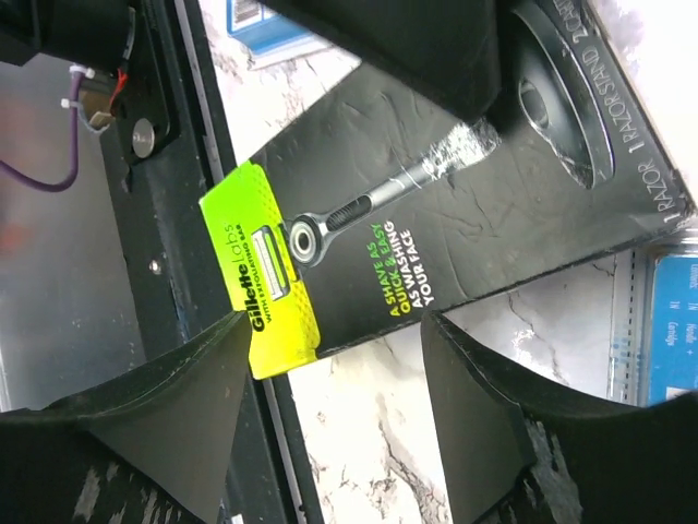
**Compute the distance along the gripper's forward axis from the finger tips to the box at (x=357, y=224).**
Roughly 38 mm

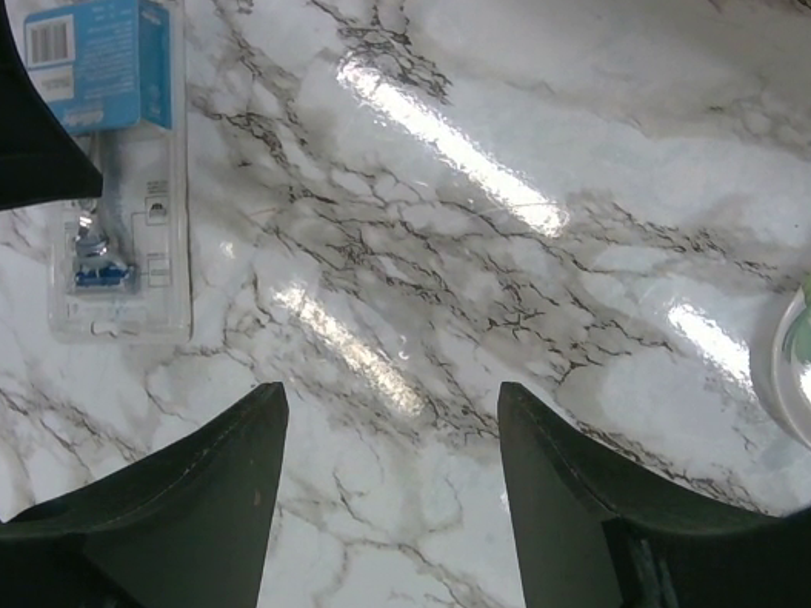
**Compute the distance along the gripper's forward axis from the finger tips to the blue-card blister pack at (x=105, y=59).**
Roughly 234 mm

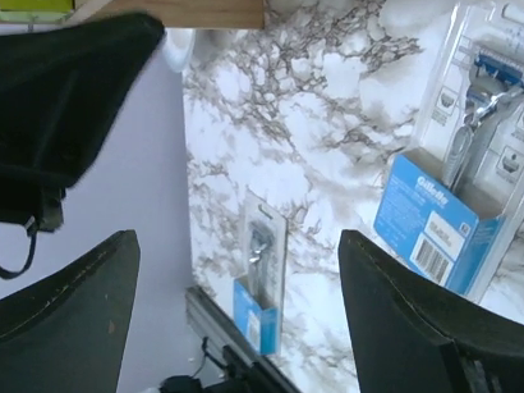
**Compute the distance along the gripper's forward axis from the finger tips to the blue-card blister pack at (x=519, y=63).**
Roughly 148 mm

